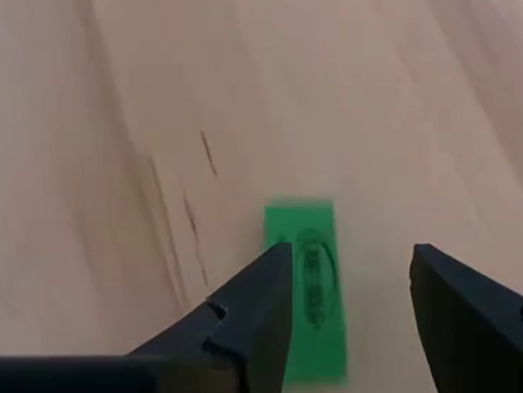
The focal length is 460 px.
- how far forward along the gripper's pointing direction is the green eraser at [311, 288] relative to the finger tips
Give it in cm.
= 0.8
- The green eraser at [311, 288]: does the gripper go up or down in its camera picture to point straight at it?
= down
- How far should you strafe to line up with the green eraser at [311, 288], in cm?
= 1.1 to the left
